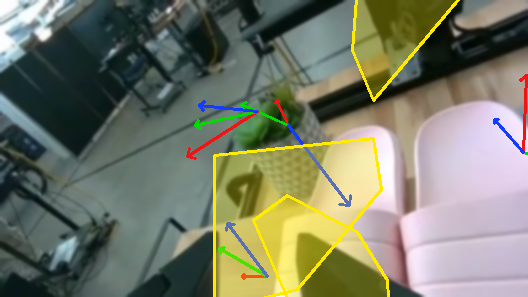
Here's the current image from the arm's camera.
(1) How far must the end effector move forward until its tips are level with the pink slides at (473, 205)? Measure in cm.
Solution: 7.2
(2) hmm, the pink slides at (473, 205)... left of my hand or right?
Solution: right
